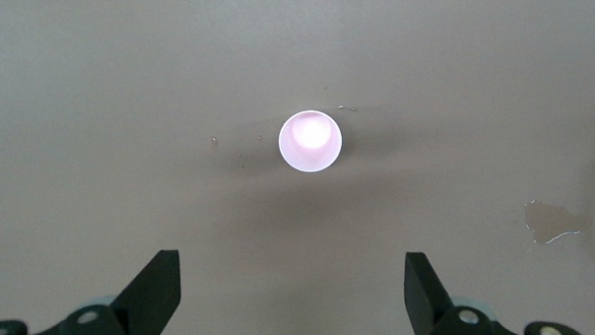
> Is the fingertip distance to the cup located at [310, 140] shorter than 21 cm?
nope
